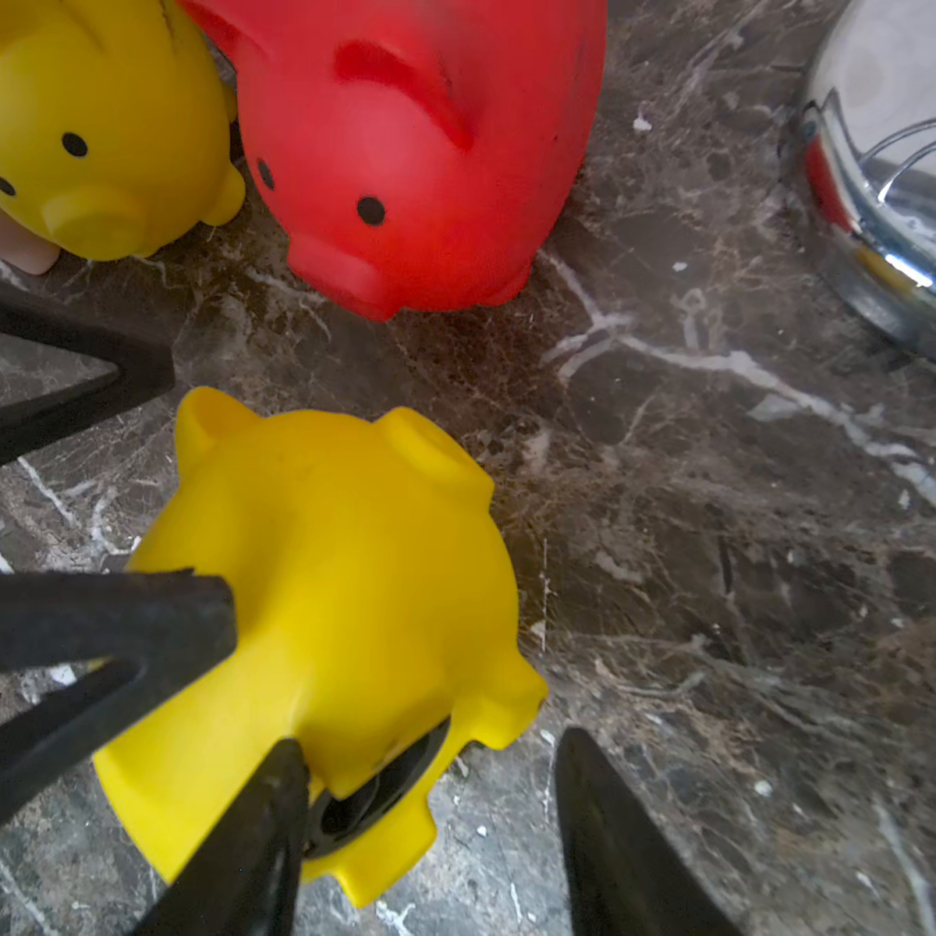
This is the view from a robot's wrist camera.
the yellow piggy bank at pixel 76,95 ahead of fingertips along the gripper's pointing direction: 149 mm
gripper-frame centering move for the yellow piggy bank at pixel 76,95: left 123 mm, up 114 mm
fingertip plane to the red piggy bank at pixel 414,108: 77 mm
